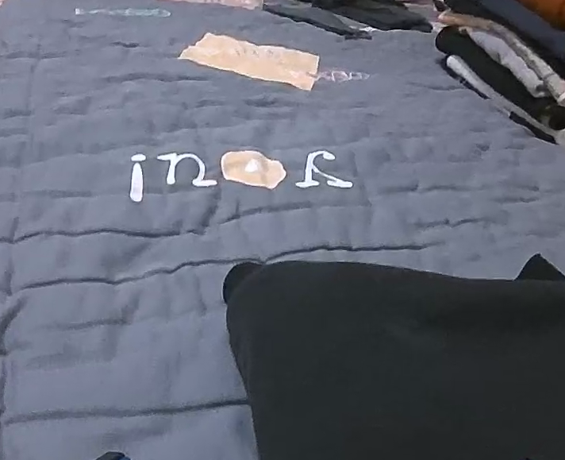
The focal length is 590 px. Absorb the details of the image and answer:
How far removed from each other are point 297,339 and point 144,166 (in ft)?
0.902

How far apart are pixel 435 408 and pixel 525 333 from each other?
0.079 metres

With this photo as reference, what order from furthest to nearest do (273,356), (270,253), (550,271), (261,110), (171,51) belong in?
(171,51) → (261,110) → (270,253) → (550,271) → (273,356)

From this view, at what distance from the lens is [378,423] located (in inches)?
9.06

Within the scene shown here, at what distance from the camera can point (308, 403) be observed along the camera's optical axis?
24.0 centimetres

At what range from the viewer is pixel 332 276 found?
1.008 feet

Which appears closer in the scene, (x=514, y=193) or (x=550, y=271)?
(x=550, y=271)

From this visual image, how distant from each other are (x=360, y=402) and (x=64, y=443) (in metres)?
0.137

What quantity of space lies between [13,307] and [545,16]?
0.809 m

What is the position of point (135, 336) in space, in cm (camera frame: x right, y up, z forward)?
(-8.2, -5.7, 31.9)

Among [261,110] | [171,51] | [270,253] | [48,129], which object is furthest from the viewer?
[171,51]

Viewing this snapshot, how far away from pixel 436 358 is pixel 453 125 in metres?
0.535

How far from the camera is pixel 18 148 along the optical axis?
0.490 metres

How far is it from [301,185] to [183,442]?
29.0cm

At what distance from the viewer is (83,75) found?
69.6 cm

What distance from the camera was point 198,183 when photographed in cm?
48.5

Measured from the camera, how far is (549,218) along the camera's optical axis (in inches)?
21.54

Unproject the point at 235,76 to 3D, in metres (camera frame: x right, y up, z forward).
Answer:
(-0.063, 0.203, 0.765)

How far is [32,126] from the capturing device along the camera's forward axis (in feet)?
1.755

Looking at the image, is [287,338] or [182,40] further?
[182,40]

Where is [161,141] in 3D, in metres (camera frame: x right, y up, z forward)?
(-0.113, 0.084, 0.544)

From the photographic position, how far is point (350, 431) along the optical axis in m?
0.225
